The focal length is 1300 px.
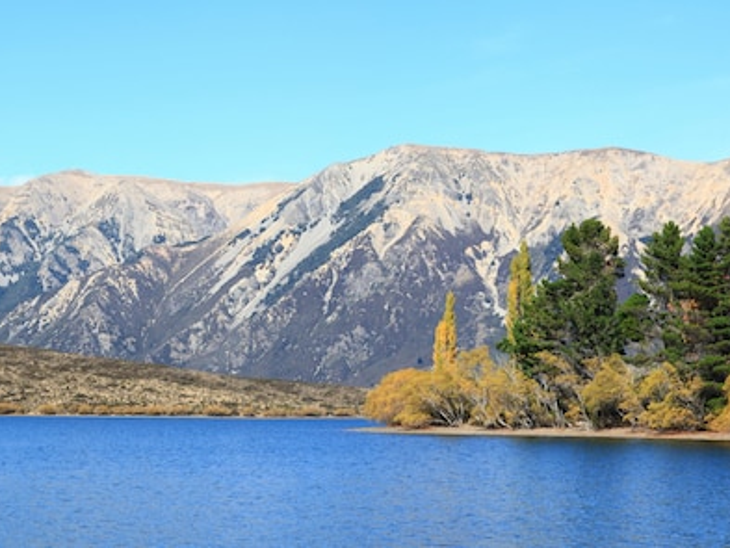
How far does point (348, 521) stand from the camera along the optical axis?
72395 mm

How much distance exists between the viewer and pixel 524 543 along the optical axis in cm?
6363

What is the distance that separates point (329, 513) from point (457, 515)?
24.6 feet

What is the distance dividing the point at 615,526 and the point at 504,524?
5969 millimetres

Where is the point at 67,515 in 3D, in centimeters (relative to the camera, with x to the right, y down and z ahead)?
(-1667, 1356, 7229)

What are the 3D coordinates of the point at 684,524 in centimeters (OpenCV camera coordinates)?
(1719, 1352, 7145)

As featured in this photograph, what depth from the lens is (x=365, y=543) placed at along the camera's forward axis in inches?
2496

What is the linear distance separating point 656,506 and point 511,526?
14.6 m

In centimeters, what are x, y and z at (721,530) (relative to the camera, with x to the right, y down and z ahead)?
(1852, 1334, 6909)

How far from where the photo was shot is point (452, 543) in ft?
207

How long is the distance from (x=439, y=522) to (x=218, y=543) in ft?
46.0

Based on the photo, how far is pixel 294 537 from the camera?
6522cm

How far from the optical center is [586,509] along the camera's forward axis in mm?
78592

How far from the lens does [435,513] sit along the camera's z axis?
75.4 m

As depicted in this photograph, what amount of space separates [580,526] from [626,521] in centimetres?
407

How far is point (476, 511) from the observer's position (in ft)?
251
